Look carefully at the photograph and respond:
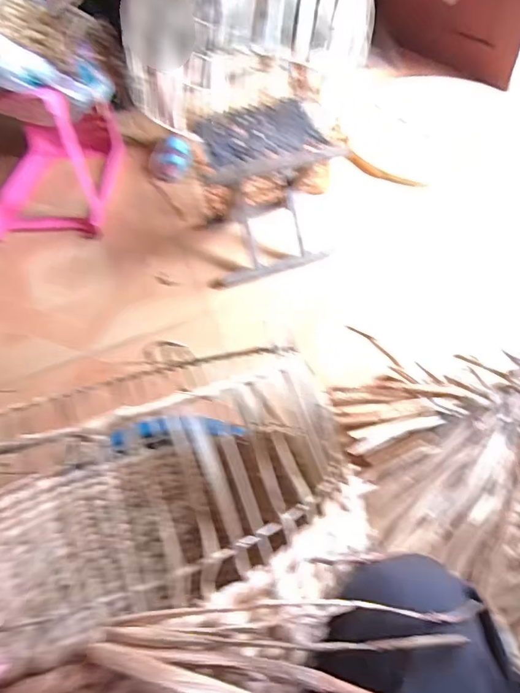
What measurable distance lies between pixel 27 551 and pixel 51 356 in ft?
1.587

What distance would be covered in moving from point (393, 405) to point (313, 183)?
77.0cm

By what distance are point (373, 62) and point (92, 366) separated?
65.67 inches

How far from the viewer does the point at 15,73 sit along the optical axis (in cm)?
103.6

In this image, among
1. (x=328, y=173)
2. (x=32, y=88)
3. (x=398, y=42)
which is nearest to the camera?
(x=32, y=88)

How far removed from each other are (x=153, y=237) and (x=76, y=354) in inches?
15.70

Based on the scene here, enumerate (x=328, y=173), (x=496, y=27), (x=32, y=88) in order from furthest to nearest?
(x=496, y=27) → (x=328, y=173) → (x=32, y=88)

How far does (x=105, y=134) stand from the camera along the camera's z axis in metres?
1.520

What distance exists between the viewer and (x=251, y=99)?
1.381m

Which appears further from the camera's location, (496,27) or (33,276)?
(496,27)

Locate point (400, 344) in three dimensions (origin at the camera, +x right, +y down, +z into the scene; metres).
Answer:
(0.309, -0.003, 1.073)

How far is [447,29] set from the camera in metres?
1.663

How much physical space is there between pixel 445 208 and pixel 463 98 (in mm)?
438

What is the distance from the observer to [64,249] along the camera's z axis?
1.286 m

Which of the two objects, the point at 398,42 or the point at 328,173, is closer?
the point at 328,173

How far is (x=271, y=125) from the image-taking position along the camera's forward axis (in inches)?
42.02

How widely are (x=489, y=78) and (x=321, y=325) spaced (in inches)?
46.90

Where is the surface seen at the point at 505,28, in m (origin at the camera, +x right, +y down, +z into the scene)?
(0.775, -1.004, 1.537)

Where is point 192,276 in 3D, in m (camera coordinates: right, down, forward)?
(-0.174, -0.180, 1.260)

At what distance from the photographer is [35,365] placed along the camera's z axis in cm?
109.2

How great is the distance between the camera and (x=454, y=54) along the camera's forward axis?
170.9 cm

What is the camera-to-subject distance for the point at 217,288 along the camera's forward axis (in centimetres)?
119.9
